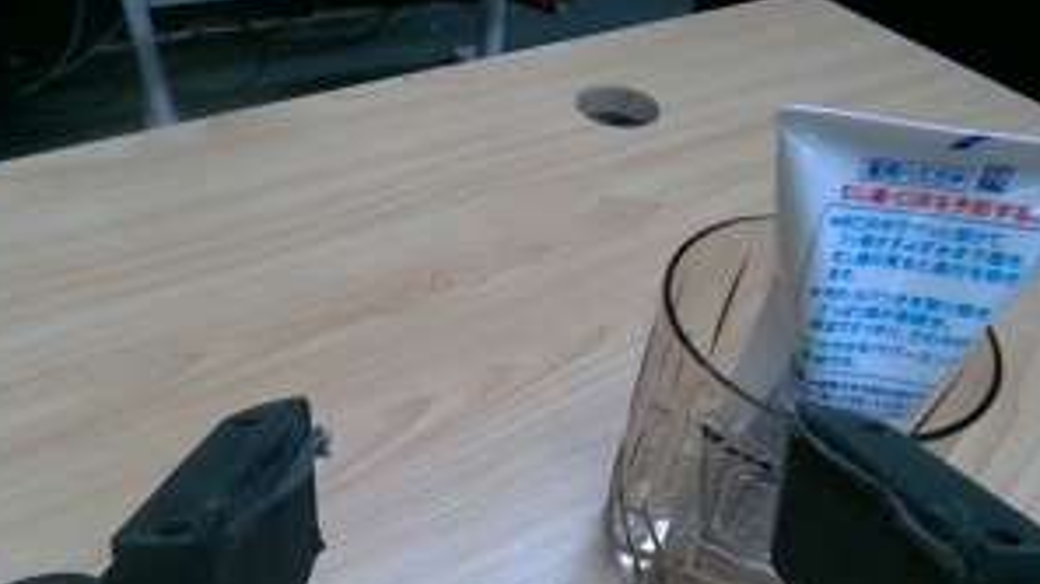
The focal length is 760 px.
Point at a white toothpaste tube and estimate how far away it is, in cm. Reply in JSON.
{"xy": [929, 211], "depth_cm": 13.5}
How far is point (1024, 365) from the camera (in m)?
0.316
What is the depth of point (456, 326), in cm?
31.4
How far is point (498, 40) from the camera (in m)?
1.727
